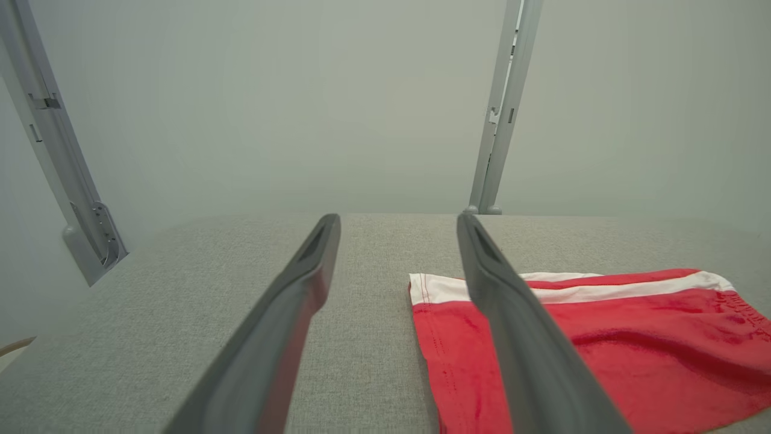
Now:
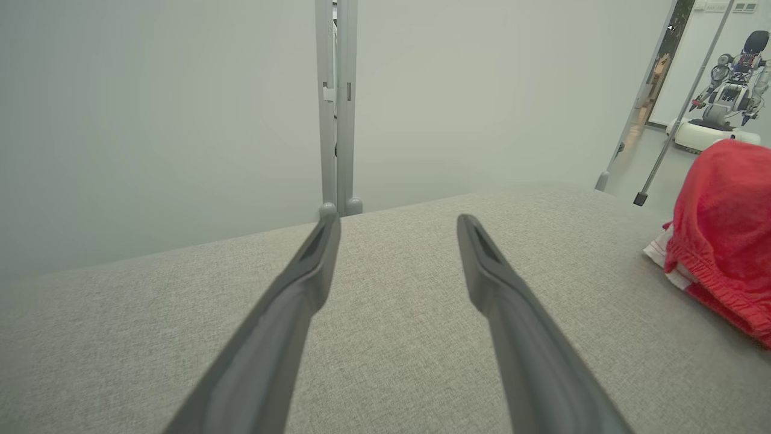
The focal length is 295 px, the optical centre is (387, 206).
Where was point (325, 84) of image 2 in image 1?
[493, 109]
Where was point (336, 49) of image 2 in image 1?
[507, 80]
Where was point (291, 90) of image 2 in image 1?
[465, 111]
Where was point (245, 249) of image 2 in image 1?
[434, 220]
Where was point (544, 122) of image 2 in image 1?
[715, 159]
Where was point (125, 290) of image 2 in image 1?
[371, 227]
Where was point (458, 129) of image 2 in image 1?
[611, 156]
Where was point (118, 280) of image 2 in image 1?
[364, 221]
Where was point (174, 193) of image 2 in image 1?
[368, 178]
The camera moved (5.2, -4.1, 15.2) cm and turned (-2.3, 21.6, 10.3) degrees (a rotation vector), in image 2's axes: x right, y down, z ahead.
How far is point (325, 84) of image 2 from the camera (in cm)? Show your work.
Match in image 1: (493, 109)
Lens distortion: small
Without the rotation = (493, 109) rotated by (2.3, -21.6, -10.3) degrees = (360, 94)
Parallax in x = 360 − 325 = 35 px
Pixels from centre = 360 − 387 = -27 px
Depth = (focal length × move right − pixels from centre × move ahead) ÷ parallax = (295 × 5.2 − (-27) × 15.2) ÷ 35 = (1534 − (-410.4)) ÷ 35 = 1944.4 ÷ 35 = 55.6 cm
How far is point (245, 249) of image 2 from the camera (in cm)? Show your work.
Match in image 1: (434, 220)
Lens distortion: small
Without the rotation = (434, 220) rotated by (2.3, -21.6, -10.3) degrees = (323, 210)
Parallax in x = 323 − 245 = 78 px
Pixels from centre = 323 − 387 = -64 px
Depth = (focal length × move right − pixels from centre × move ahead) ÷ parallax = (295 × 5.2 − (-64) × 15.2) ÷ 78 = (1534 − (-972.8)) ÷ 78 = 2506.8 ÷ 78 = 32.1 cm
